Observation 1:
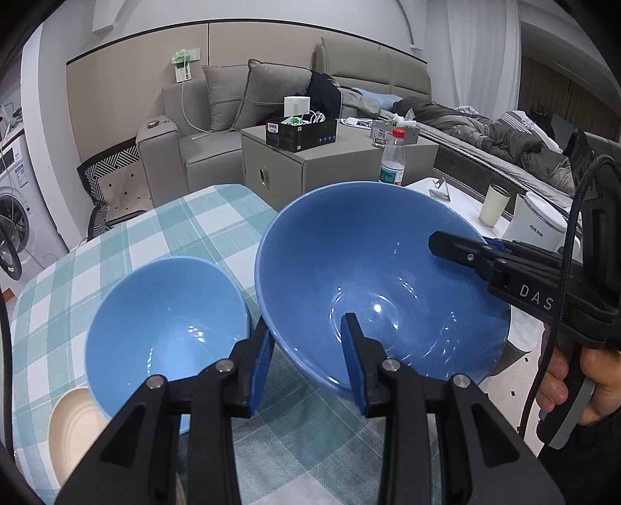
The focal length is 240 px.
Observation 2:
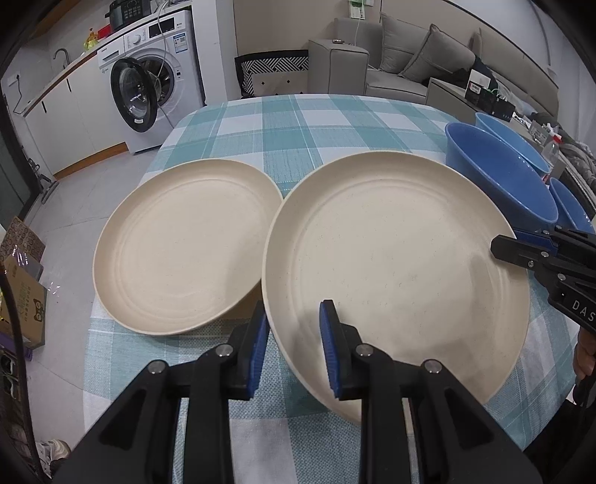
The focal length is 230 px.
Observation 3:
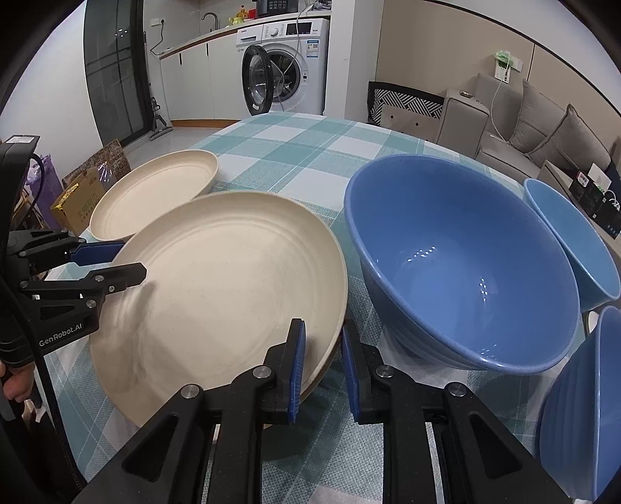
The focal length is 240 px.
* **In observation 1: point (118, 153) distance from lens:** 112.7 cm
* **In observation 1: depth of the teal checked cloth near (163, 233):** 39.4 cm
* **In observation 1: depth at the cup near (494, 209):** 59.9 cm
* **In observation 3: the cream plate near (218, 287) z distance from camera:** 17.2 cm
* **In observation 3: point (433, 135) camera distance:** 139.0 cm
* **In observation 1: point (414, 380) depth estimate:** 6.6 cm
